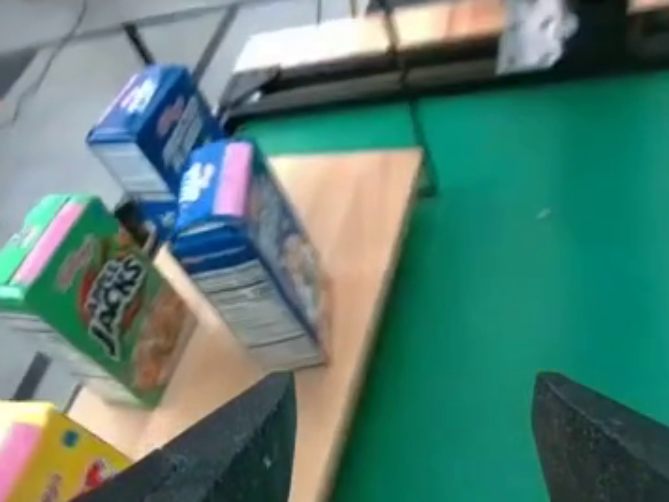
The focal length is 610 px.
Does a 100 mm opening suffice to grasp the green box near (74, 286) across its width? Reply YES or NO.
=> YES.
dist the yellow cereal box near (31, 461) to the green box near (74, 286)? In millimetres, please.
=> roughly 118 mm
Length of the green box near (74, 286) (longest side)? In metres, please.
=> 0.123 m or so.
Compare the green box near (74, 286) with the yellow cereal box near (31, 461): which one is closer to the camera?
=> Going with the yellow cereal box.
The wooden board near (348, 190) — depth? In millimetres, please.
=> Roughly 459 mm from the viewpoint.
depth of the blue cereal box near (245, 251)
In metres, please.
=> It's about 0.288 m away.
